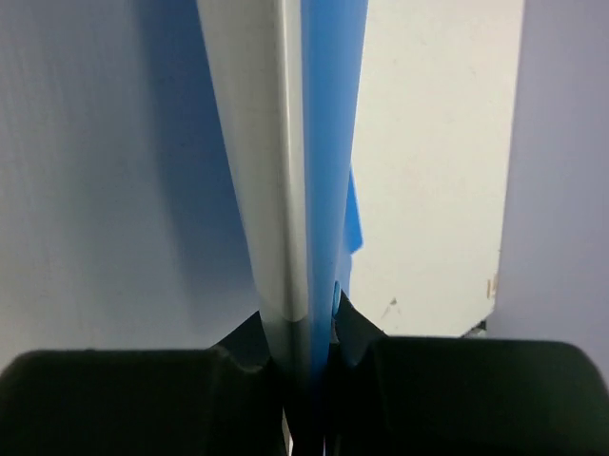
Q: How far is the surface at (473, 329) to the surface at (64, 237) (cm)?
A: approx. 53.4cm
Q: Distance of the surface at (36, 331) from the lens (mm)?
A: approx. 174mm
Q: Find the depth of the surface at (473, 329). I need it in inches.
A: approx. 21.5in
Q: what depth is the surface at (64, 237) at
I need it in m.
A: approx. 0.175m
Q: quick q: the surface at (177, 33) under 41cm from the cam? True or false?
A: true
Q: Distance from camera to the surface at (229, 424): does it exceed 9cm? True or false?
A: false
